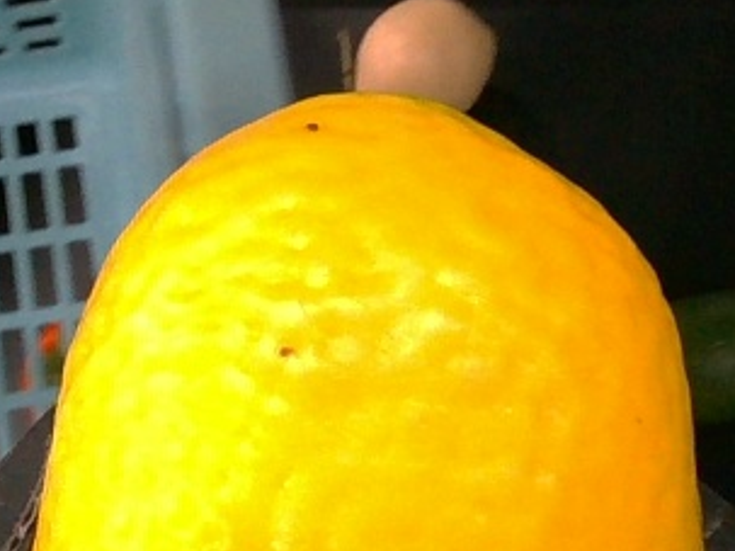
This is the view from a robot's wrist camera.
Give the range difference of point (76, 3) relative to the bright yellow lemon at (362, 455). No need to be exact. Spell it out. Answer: Two hundred thirty-two millimetres
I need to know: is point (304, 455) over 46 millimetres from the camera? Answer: Yes
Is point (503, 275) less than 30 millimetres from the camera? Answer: No
